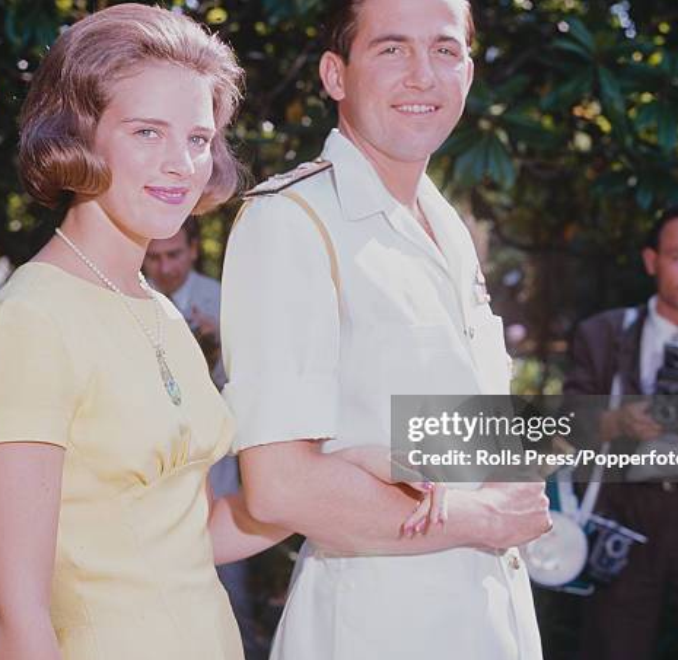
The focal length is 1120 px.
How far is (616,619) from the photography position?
4460mm

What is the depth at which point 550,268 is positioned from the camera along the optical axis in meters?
15.7

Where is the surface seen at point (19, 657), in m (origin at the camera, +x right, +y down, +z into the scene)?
(-0.44, 0.45, 1.54)

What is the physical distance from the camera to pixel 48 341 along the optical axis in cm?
161

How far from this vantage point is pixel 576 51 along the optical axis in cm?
411

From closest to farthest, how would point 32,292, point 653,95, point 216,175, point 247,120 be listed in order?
point 32,292, point 216,175, point 653,95, point 247,120

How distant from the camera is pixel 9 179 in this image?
23.5 feet

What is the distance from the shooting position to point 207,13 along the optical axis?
5541 mm

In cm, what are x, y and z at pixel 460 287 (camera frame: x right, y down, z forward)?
(23, -8, 211)

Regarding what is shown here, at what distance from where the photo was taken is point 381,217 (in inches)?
79.7

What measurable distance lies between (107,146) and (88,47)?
0.16m

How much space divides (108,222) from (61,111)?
0.20 metres

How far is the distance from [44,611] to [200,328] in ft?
10.2

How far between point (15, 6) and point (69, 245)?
2761 millimetres

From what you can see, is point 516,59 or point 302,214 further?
point 516,59

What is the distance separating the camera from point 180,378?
188 centimetres

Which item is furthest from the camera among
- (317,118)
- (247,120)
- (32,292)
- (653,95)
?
(247,120)

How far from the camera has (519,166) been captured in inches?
236

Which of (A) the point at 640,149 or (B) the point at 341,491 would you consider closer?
(B) the point at 341,491

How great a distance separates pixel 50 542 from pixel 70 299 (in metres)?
0.37

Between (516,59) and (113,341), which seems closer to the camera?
(113,341)

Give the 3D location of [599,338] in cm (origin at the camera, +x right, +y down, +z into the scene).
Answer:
(106, 3, 458)

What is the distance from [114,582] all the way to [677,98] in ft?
10.5
